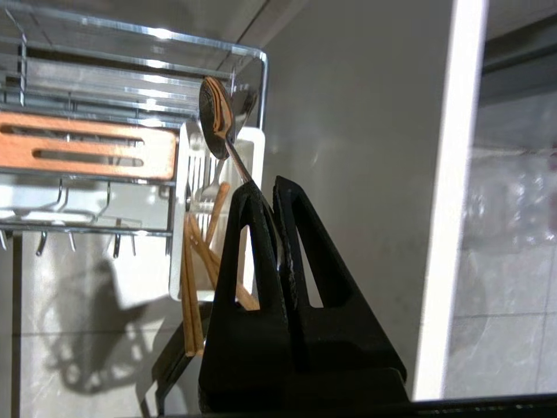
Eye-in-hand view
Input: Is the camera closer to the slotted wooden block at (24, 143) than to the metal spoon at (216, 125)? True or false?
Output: False.
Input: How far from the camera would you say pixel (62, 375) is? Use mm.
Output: 828 millimetres.
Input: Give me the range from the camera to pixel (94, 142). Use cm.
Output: 29.9 centimetres.
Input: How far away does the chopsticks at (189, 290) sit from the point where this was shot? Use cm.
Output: 31.0 centimetres.
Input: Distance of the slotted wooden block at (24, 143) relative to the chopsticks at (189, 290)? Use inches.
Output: 6.9 inches.
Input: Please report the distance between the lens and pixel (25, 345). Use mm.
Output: 798 millimetres.
